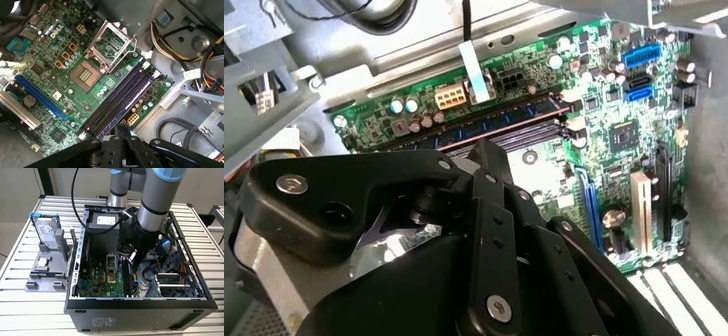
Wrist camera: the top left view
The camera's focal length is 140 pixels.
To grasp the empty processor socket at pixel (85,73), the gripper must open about 4 cm.
